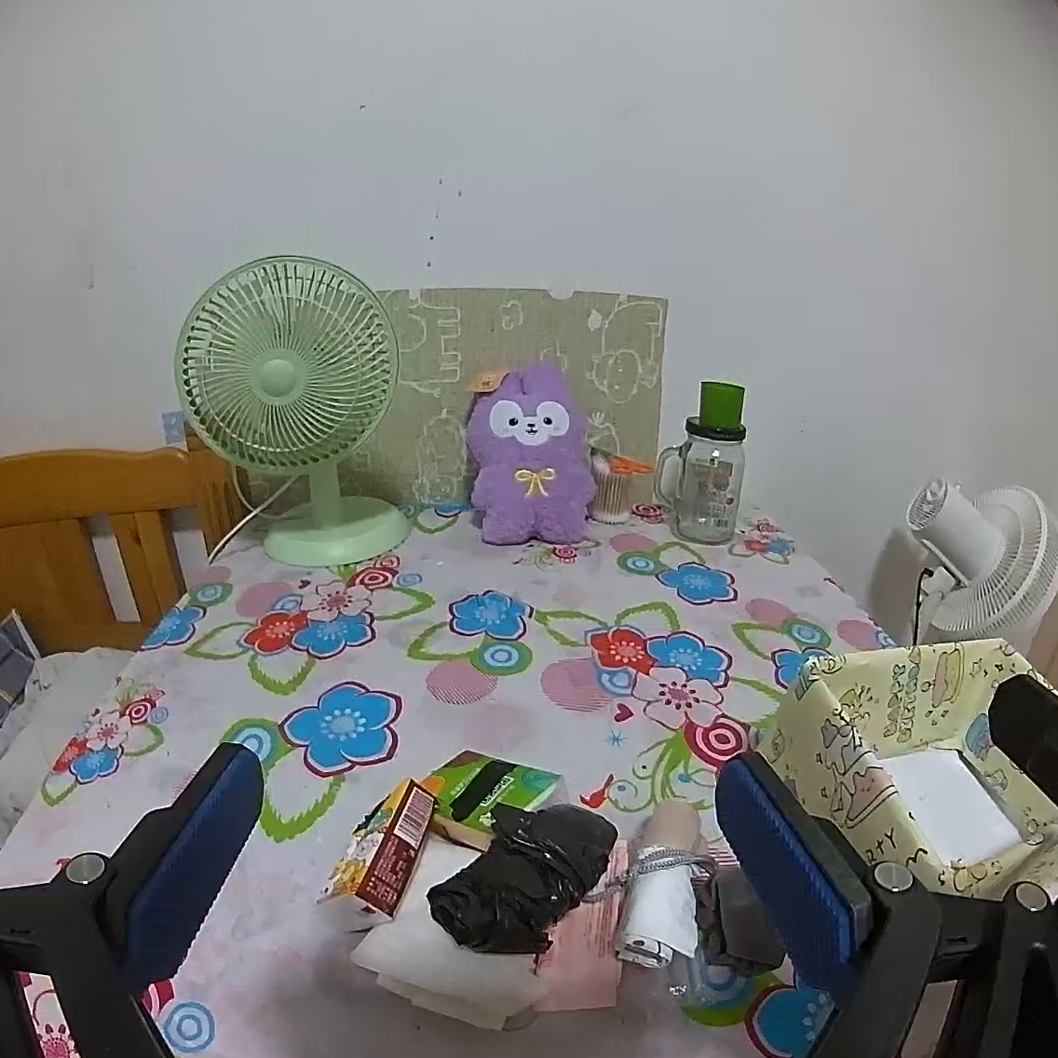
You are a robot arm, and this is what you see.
With a depth crop keeping only points closer than some threshold, which of the green packet @ (468, 783) or the purple plush toy could be kept while the other is removed?
Answer: the green packet
Moving straight from the camera at a steady speed, which of the purple plush toy or the green packet @ (468, 783) would be reached later?
Answer: the purple plush toy
Looking through the camera, which side of the purple plush toy does the green desk fan sit on, right or left?
Answer: left
Coming at the green packet @ (468, 783) from the side opposite the green desk fan: is that the right or left in the camera image?
Answer: right
Suppose the picture is drawn on a screen starting at its bottom row. Which shows up first, the green packet @ (468, 783) or the green desk fan?
Answer: the green packet
